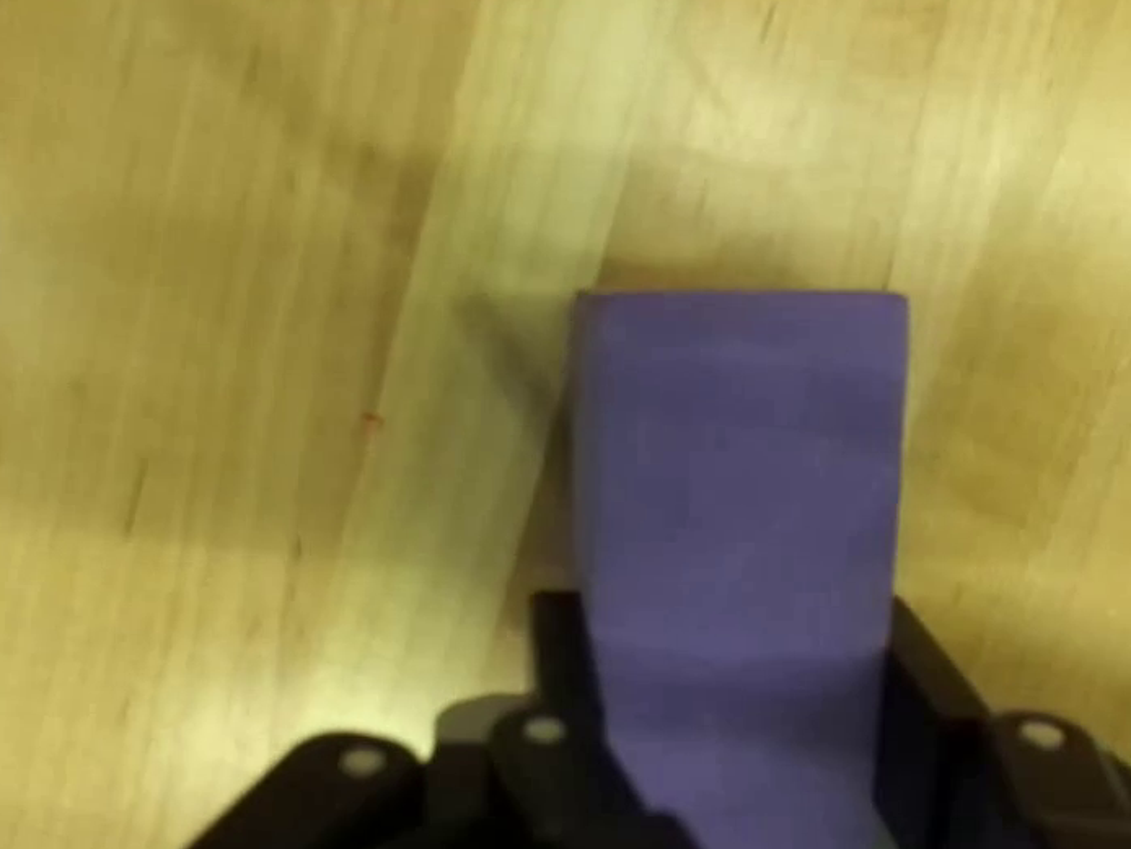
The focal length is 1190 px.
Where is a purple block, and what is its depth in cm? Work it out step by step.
Location: (743, 461)
Edge pixels: (577, 580), (891, 595)
Span in pixels = sqrt((891 - 577)**2 + (595 - 580)**2) = 314 px
Actual span ~ 4.0 cm
Depth = focal length * actual span / span in pixels = 1190 * 4.0 / 314 = 15.2 cm
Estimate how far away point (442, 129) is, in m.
0.17
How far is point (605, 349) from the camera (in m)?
0.14
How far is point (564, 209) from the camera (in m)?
0.18
